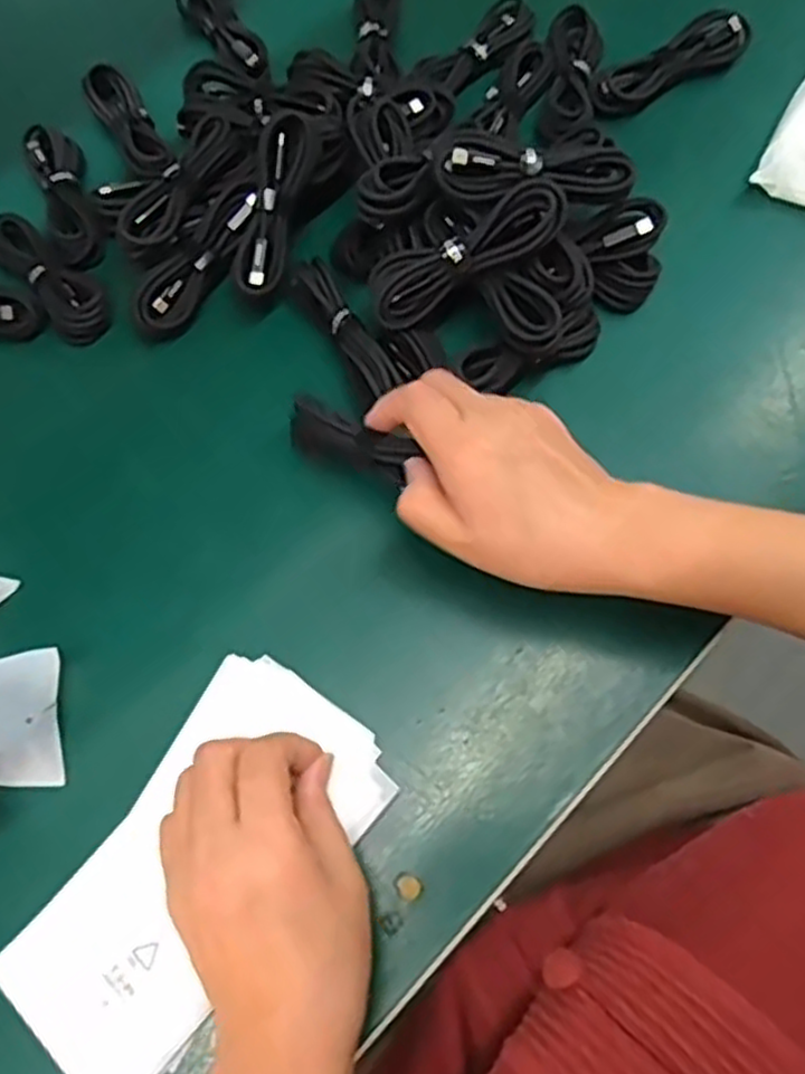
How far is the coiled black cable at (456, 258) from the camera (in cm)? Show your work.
Edge pixels: (375, 308), (566, 203)
True span ≈ 11.8 cm
Span in the image = sqrt((566 - 375)^2 + (308 - 203)^2) = 218 px
Focal length ≈ 800 px
Depth = focal length * true span / span in the image = 800 * 11.8 / 218 = 43.3 cm
